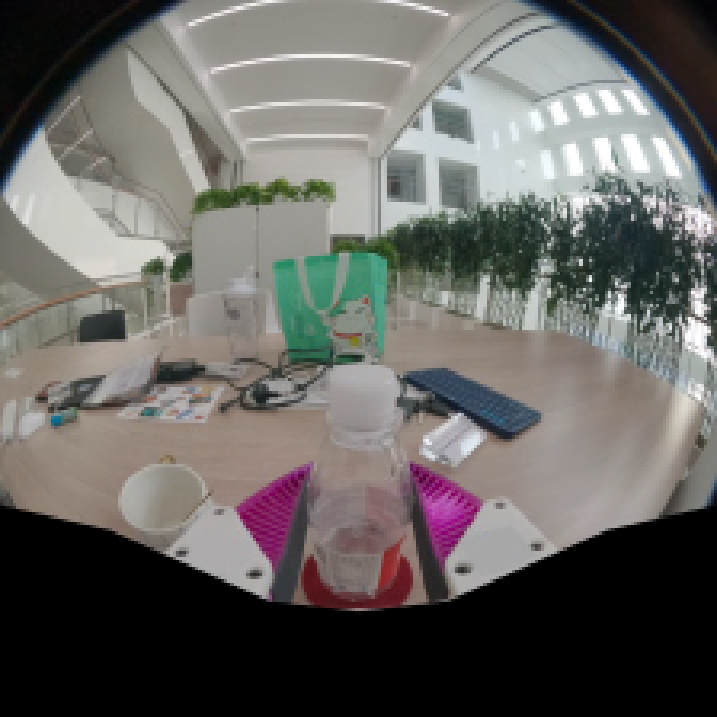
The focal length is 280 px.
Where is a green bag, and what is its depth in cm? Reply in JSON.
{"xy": [324, 302], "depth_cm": 62.9}
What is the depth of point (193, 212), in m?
2.35
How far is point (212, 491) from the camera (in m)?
0.25
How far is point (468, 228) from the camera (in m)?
2.98
